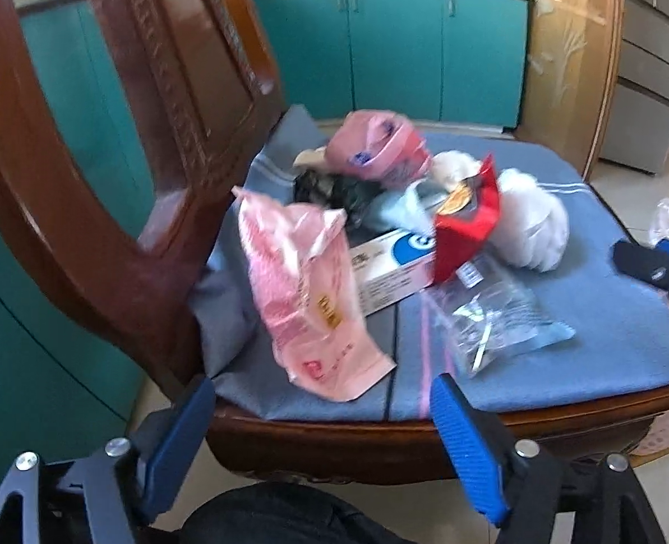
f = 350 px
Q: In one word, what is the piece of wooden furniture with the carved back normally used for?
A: Sitting
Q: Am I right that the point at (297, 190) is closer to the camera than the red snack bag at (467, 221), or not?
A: No
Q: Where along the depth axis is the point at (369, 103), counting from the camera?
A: 58.2 in
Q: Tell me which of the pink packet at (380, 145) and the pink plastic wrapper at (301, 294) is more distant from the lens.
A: The pink packet
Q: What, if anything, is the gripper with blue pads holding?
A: Nothing
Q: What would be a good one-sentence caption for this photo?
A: Crumpled bags, wrappers and a small box are piled on the blue cloth-covered seat of a wooden chair.
